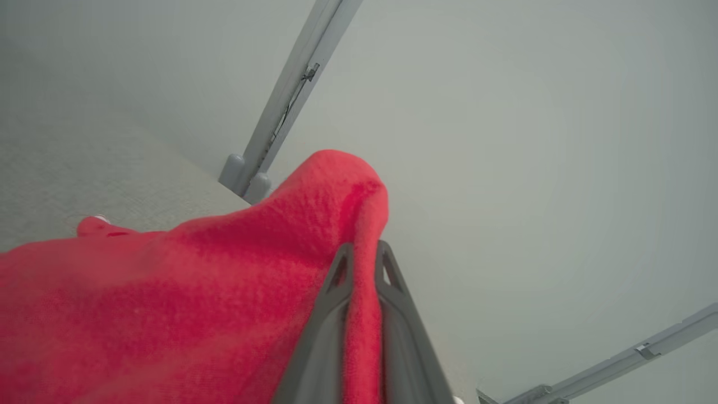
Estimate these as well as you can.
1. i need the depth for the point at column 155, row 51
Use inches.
21.4
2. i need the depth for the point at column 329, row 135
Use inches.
22.2
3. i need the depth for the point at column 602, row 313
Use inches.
25.3
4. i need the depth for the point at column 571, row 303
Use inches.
25.4
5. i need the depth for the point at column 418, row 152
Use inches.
21.7
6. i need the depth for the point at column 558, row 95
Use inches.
18.6
